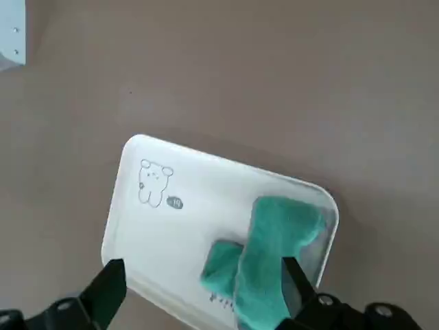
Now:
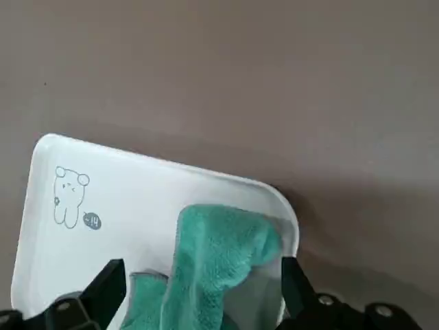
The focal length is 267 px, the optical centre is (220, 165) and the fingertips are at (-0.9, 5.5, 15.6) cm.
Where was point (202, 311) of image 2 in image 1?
[277, 265]
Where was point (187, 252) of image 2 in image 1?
[261, 227]
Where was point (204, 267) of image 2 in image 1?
[276, 238]
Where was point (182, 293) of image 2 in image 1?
[259, 253]
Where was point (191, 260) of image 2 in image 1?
[264, 232]
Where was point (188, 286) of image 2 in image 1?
[264, 249]
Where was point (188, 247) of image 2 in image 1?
[262, 224]
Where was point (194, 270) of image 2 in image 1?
[267, 239]
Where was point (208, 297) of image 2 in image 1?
[281, 255]
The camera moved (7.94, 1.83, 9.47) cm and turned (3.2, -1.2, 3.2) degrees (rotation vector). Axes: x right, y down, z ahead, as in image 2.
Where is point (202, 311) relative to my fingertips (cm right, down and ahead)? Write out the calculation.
Same point in image 1: (277, 265)
Lens distortion: small
With the camera's turn undone = (277, 265) rotated by (-3.2, 1.2, -3.2) degrees = (290, 279)
Shift in x = 290 - 202 = 88 px
Pixels from centre = 290 - 220 = 70 px
Depth = (focal length * move right - pixels from centre * move ahead) / shift = (267 * 7.94 - 70 * 9.47) / 88 = (2119.98 - 662.9) / 88 = 1457.08 / 88 = 16.6 cm
Right of the camera = (x - centre x) * depth / focal length = (202 - 220) * 16.6 / 267 = -1.1 cm
Down from the camera = (y - centre y) * depth / focal length = (311 - 165) * 16.6 / 267 = 9.1 cm
From the fingertips = (right, down, depth) - fingertips = (-1.1, 9.1, 16.6) - (-0.9, 5.5, 15.6) = (-0.2, 3.6, 1.0) cm
Between the fingers? no
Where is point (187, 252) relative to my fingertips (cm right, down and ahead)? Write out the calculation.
Same point in image 1: (261, 227)
Lens distortion: small
With the camera's turn undone = (261, 227) rotated by (-3.2, 1.2, -3.2) degrees = (271, 241)
Shift in x = 271 - 187 = 84 px
Pixels from centre = 271 - 220 = 51 px
Depth = (focal length * move right - pixels from centre * move ahead) / shift = (267 * 7.94 - 51 * 9.47) / 84 = (2119.98 - 482.97) / 84 = 1637.01 / 84 = 19.5 cm
Right of the camera = (x - centre x) * depth / focal length = (187 - 220) * 19.5 / 267 = -2.4 cm
Down from the camera = (y - centre y) * depth / focal length = (252 - 165) * 19.5 / 267 = 6.4 cm
From the fingertips = (right, down, depth) - fingertips = (-2.4, 6.4, 19.5) - (-0.9, 5.5, 15.6) = (-1.5, 0.9, 3.9) cm
Between the fingers? no
